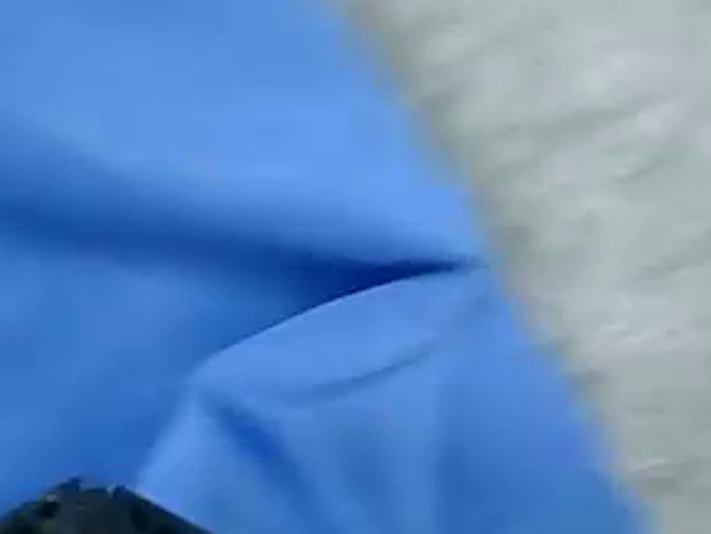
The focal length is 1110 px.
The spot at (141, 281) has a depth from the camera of 17 centimeters.
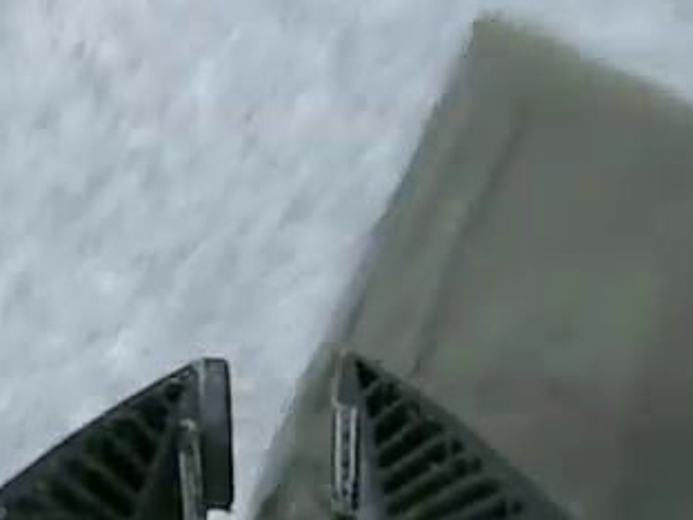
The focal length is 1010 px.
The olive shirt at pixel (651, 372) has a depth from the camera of 26 centimeters.
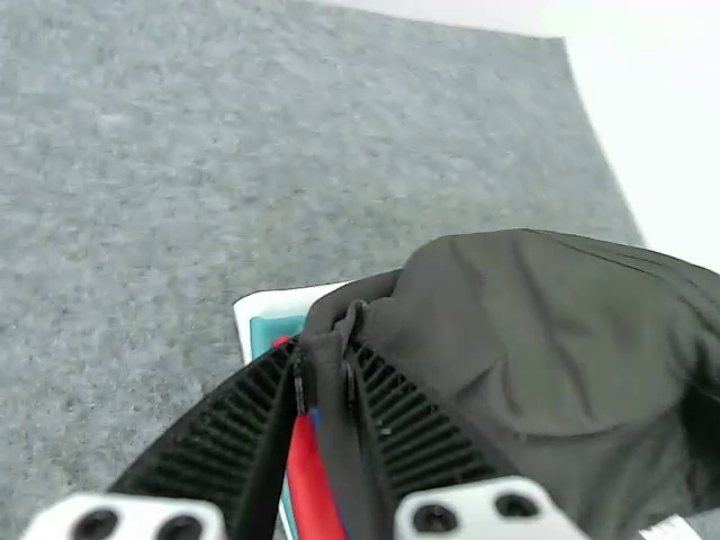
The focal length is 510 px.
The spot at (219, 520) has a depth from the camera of 7 centimeters.
